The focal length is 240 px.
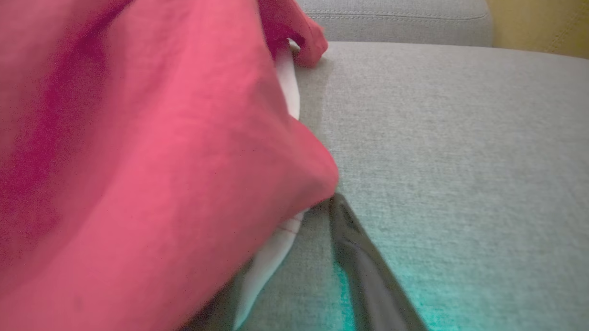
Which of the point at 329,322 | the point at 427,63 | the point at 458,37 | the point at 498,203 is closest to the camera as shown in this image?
the point at 329,322

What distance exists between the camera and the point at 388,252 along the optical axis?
0.088 metres

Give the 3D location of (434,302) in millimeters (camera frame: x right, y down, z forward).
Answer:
(51, 50, 82)

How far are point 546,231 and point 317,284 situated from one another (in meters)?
0.107

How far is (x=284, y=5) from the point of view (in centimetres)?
13.7

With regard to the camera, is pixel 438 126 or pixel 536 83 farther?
pixel 536 83

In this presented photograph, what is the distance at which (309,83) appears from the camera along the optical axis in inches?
6.14

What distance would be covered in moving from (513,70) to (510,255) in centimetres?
14.7

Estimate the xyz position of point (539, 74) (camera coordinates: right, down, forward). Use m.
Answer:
(0.176, -0.066, 0.167)

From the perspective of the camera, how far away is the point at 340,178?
0.107 metres

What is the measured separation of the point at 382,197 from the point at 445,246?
32 millimetres

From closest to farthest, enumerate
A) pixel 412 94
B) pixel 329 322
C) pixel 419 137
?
pixel 329 322, pixel 419 137, pixel 412 94

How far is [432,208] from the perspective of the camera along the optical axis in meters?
0.106

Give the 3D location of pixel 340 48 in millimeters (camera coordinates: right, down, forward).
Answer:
(36, -91, 190)

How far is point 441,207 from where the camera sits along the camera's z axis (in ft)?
0.347

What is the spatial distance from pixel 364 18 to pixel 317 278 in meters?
0.375

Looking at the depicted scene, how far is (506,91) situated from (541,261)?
0.110 metres

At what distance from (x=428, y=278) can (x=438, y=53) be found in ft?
0.563

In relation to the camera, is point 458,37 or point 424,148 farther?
point 458,37

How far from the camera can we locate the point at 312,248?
0.087m

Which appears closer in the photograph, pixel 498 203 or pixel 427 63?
pixel 498 203

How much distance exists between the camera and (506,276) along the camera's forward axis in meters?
0.089

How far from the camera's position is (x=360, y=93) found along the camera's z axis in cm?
15.0
